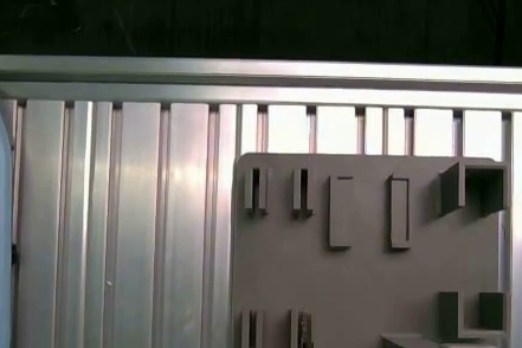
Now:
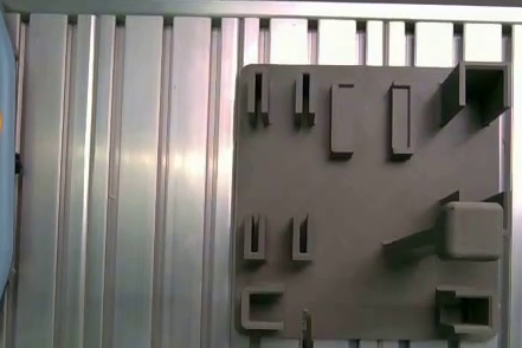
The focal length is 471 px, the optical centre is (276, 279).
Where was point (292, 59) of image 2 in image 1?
[291, 146]
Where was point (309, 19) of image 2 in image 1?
[307, 105]
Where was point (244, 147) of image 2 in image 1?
[241, 238]
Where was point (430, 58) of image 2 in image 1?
[429, 144]
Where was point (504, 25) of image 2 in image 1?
[504, 112]
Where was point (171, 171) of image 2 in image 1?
[168, 256]
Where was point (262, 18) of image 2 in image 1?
[260, 104]
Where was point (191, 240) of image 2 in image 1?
[188, 327]
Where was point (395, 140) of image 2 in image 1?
[394, 233]
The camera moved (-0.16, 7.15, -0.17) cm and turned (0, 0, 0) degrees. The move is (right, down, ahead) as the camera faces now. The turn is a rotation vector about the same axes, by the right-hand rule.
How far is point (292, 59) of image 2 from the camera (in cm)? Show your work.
In image 1: (291, 146)
Lens distortion: small
With the camera's turn undone = (291, 146) rotated by (0, 0, 0) degrees = (291, 146)
Parallax in y = 146 - 59 = 87 px
Pixels from centre = 146 - 279 = -133 px
Depth = (focal length × move down - pixels from centre × move ahead) / parallax = (471 × 7.15 - (-133) × (-0.17)) / 87 = (3367.65 - 22.61) / 87 = 3345.04 / 87 = 38.4 cm
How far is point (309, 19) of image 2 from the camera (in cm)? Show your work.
In image 1: (307, 105)
Lens distortion: small
With the camera's turn undone = (307, 105) rotated by (0, 0, 0) degrees = (307, 105)
Parallax in y = 105 - 19 = 86 px
Pixels from centre = 105 - 279 = -174 px
Depth = (focal length × move down - pixels from centre × move ahead) / parallax = (471 × 7.15 - (-174) × (-0.17)) / 86 = (3367.65 - 29.58) / 86 = 3338.07 / 86 = 38.8 cm
